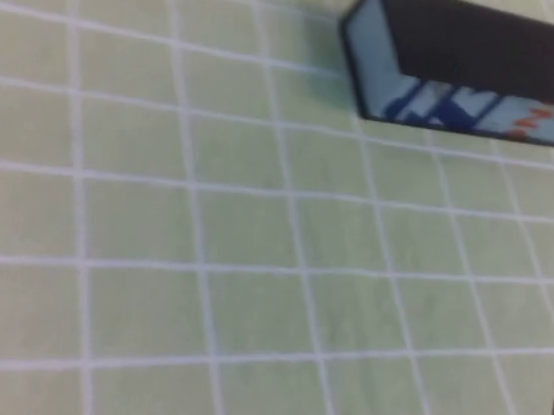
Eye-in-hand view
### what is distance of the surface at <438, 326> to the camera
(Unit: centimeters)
34.8 centimeters

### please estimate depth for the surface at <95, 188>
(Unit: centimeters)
31.2 centimeters

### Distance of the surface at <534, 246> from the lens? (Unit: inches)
16.0 inches

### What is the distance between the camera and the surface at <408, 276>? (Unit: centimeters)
35.8 centimeters

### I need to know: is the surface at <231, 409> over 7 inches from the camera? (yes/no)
Yes

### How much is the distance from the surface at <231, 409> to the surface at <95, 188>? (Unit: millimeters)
99 millimeters

